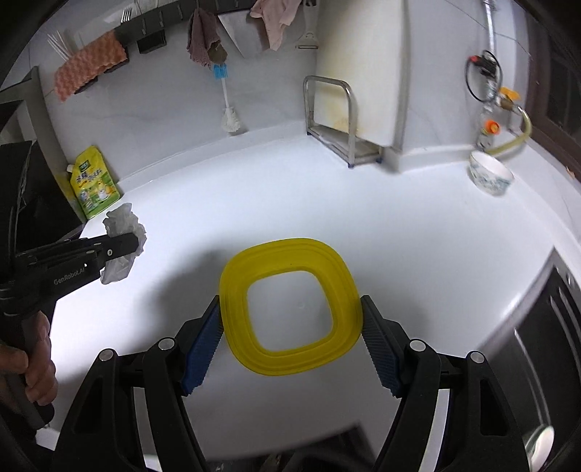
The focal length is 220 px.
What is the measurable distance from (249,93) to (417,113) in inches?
14.63

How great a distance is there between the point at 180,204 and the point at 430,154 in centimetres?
52.5

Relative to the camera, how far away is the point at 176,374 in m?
0.06

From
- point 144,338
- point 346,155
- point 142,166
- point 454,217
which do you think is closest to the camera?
point 144,338

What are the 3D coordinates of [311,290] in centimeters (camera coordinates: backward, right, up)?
(-24.4, 2.2, -4.8)

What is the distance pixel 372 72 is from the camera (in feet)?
0.84

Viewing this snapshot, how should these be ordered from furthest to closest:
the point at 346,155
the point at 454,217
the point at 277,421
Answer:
the point at 346,155 → the point at 454,217 → the point at 277,421

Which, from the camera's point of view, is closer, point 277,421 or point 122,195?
point 277,421

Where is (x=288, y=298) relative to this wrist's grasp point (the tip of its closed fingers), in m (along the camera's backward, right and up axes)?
(-0.111, -0.005, -0.019)

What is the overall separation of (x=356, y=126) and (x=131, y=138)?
514mm

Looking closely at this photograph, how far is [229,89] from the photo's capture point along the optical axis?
40.6cm

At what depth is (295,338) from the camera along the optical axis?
20.9 centimetres

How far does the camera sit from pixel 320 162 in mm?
432

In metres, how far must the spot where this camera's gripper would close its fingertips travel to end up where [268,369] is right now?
0.04

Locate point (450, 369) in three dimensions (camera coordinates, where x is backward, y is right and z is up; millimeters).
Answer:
(-61, 62, -47)

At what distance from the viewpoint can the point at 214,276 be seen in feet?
0.88

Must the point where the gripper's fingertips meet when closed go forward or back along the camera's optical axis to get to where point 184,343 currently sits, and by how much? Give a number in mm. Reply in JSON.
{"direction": "back", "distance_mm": 53}

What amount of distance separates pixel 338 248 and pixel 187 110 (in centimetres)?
46.2

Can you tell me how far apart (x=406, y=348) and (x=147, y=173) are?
0.62 meters

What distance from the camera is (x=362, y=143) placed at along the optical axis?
0.42m

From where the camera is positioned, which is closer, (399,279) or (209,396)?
(209,396)

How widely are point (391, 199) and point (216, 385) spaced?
14.03 inches

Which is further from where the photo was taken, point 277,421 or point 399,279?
point 399,279

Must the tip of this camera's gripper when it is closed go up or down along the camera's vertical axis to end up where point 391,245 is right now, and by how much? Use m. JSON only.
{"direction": "up", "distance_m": 0.039}

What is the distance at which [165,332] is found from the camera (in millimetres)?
220

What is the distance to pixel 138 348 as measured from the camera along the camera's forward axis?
0.668 ft

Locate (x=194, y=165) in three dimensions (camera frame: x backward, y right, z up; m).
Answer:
(-0.497, -0.244, 0.205)
